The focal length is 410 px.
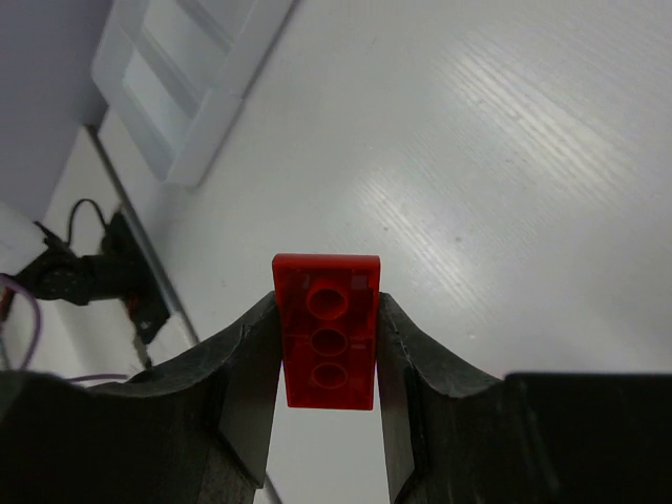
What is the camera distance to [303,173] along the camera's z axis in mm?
401

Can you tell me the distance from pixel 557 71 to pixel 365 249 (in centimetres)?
19.2

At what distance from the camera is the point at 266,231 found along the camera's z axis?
0.433 meters

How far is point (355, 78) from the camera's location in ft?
1.198

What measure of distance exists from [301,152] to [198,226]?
18.2 cm

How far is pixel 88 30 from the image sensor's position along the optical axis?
0.593 metres

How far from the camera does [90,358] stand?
0.695 metres

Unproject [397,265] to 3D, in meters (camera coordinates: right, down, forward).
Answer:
(0.044, 0.013, 0.341)

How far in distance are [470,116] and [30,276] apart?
1.599 feet

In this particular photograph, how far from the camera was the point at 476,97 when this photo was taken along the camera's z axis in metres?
0.302

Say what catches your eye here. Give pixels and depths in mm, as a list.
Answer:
- red brick (327, 331): 135 mm

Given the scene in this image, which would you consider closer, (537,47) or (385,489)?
(537,47)

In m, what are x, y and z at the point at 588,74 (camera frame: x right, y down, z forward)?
(0.155, -0.112, 0.259)

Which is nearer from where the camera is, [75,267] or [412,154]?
[412,154]

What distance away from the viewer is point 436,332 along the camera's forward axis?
322mm

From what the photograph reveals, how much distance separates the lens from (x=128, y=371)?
620 mm

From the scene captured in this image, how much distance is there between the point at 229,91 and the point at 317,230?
0.183 m

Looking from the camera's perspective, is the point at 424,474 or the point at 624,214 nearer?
the point at 424,474
